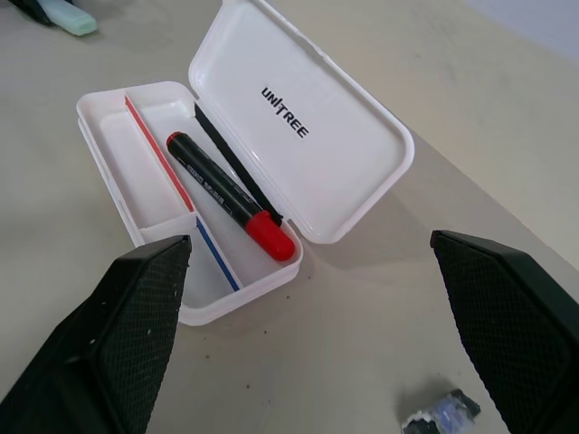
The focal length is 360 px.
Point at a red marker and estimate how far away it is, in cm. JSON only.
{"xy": [210, 175], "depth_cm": 22.9}
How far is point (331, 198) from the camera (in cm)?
20.7
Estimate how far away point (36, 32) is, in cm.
32.1
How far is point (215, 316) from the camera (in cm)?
18.5
